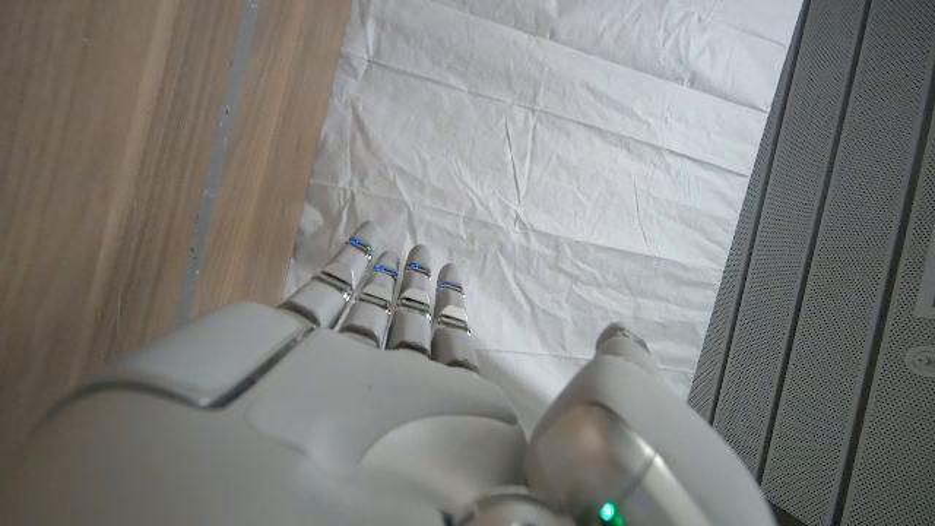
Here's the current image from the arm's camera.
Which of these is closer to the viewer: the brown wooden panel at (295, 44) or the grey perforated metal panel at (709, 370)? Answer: The brown wooden panel.
